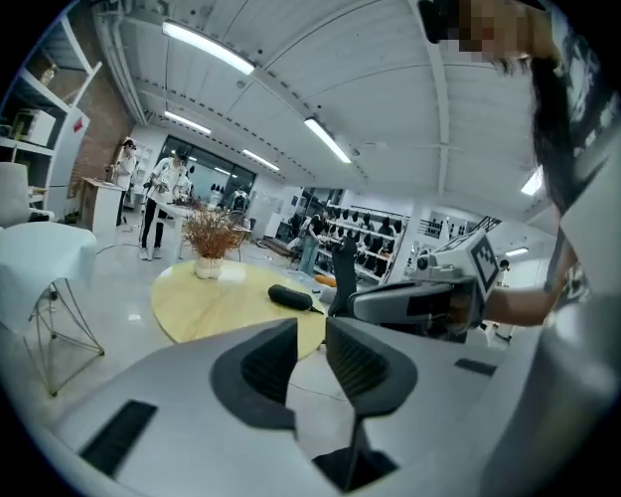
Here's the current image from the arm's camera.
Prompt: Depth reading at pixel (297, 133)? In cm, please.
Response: 264

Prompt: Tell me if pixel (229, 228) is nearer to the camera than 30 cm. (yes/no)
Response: No

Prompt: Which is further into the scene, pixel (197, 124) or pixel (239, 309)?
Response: pixel (197, 124)

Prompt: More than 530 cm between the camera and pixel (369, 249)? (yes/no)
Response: No

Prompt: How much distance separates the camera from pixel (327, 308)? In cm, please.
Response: 215

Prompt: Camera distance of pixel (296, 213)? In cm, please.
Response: 547

